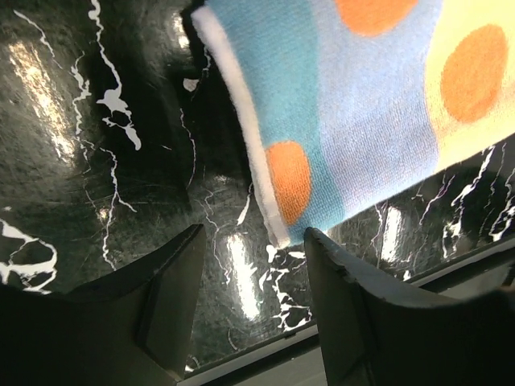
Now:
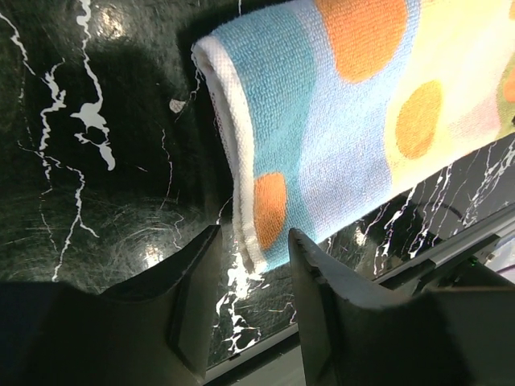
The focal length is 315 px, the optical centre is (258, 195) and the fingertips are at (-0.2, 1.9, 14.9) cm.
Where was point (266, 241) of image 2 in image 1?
[290, 217]
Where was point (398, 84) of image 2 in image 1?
[435, 34]
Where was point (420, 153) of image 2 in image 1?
[478, 116]
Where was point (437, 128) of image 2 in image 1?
[502, 83]
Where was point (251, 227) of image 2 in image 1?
[272, 201]
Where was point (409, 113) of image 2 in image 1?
[459, 68]
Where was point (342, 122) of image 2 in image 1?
[365, 84]
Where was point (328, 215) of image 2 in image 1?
[358, 188]
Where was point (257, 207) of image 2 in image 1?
[275, 180]
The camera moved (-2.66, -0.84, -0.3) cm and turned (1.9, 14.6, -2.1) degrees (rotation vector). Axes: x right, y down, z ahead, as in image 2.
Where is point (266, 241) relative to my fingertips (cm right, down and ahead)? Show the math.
Match in image 1: (290, 217)
Lens distortion: small
With the camera's turn undone = (290, 217) rotated by (-1.9, -14.6, 2.1) degrees = (208, 227)
Shift in x = 208 - 266 = -58 px
Pixels from centre = 208 - 258 = -50 px
Depth = (focal length * move right - pixels from centre * move ahead) / shift = (315 * (-2.66) - (-50) * (-0.3)) / (-58) = (-837.9 - 15) / (-58) = -852.9 / (-58) = 14.7 cm
Right of the camera = (x - centre x) * depth / focal length = (266 - 258) * 14.7 / 315 = 0.4 cm
Down from the camera = (y - centre y) * depth / focal length = (241 - 195) * 14.7 / 315 = 2.1 cm
From the fingertips = (right, down, depth) - fingertips = (0.4, 2.1, 14.7) - (-0.2, 1.9, 14.9) = (0.6, 0.2, -0.2) cm
Would closing now pinch that exact spot? yes
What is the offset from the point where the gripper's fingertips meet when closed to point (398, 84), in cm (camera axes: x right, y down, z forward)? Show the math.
Match in image 1: (435, 34)
Lens distortion: small
With the camera's turn undone = (435, 34) rotated by (-1.9, -14.6, 2.1) degrees = (344, 67)
Shift in x = 344 - 398 = -54 px
Pixels from centre = 344 - 258 = 86 px
Depth = (focal length * move right - pixels from centre * move ahead) / shift = (315 * (-2.66) - 86 * (-0.3)) / (-54) = (-837.9 - (-25.8)) / (-54) = -812.1 / (-54) = 15.0 cm
Right of the camera = (x - centre x) * depth / focal length = (398 - 258) * 15.0 / 315 = 6.7 cm
Down from the camera = (y - centre y) * depth / focal length = (84 - 195) * 15.0 / 315 = -5.3 cm
From the fingertips = (right, down, depth) - fingertips = (6.7, -5.3, 15.0) - (-0.2, 1.9, 14.9) = (6.9, -7.2, 0.1) cm
Would closing now pinch that exact spot? no
